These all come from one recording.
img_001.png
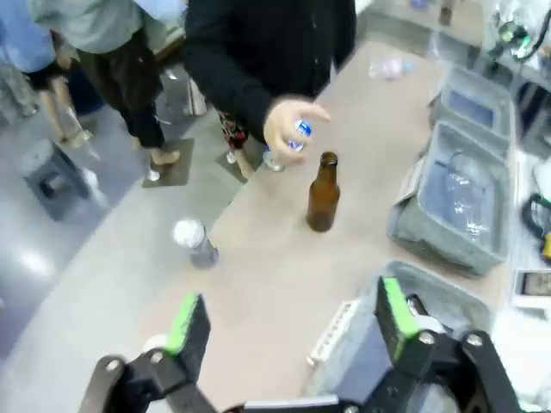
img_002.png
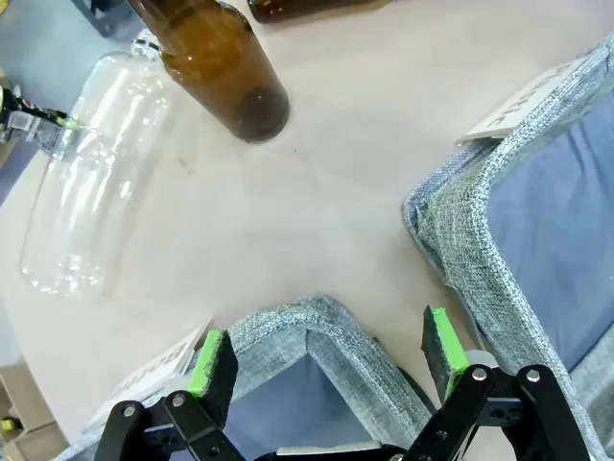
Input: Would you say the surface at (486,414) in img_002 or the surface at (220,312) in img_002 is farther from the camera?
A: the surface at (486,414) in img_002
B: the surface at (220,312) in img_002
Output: B
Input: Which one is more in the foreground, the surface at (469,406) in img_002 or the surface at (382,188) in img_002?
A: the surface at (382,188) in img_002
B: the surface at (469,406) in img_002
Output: B
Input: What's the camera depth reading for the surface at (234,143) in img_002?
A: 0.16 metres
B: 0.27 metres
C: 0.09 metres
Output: B
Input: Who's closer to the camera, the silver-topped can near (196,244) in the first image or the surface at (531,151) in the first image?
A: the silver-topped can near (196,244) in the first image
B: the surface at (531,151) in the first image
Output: A
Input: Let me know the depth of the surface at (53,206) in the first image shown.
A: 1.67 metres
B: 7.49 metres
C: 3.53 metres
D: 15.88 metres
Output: A
